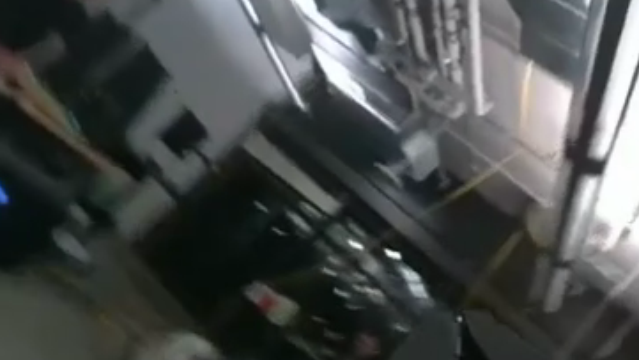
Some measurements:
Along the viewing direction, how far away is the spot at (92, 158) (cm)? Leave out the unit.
400.2
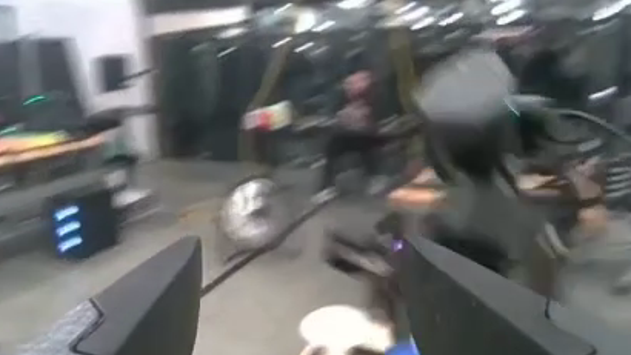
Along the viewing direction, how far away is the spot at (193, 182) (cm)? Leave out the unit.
546.9
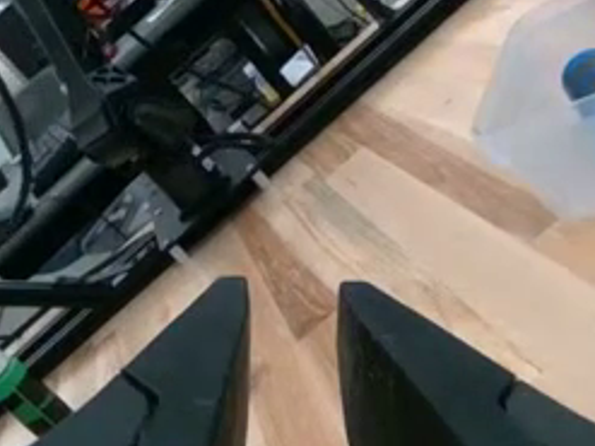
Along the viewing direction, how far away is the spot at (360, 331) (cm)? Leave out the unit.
9.3
